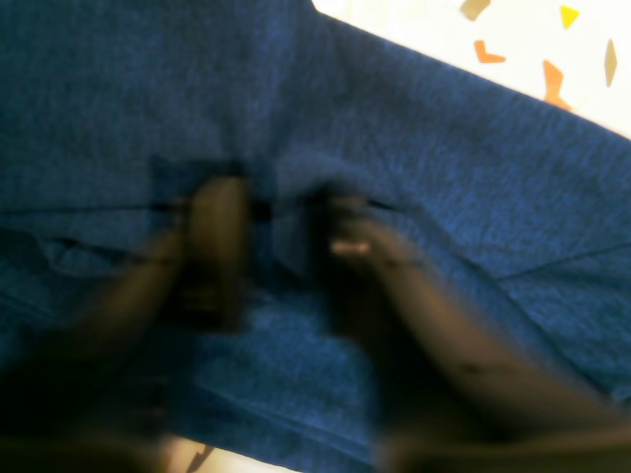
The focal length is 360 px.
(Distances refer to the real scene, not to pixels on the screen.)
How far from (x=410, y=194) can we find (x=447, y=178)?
1.3 centimetres

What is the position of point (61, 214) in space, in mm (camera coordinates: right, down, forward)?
(-84, -7, 110)

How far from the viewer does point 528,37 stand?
0.414 ft

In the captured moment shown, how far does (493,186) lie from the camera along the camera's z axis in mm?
127

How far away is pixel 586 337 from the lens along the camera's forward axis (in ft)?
0.49

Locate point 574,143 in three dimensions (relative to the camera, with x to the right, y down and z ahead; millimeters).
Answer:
(84, -30, 127)

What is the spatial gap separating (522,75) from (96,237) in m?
0.15

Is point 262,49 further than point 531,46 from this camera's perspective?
No

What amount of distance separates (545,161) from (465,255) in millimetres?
39

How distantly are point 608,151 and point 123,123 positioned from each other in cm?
15.9

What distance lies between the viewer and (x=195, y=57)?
10.2cm

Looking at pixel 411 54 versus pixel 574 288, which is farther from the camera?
pixel 574 288

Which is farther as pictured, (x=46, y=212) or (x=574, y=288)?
(x=574, y=288)

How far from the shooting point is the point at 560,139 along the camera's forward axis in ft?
0.41

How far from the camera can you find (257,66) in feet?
0.34

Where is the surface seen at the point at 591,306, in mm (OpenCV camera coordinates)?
(102, 26, 145)

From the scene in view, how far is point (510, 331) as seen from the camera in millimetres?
145

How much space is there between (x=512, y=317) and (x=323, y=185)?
8.9 centimetres

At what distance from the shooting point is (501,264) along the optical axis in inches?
5.39

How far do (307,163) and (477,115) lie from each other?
0.06 metres

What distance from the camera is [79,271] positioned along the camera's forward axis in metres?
0.12
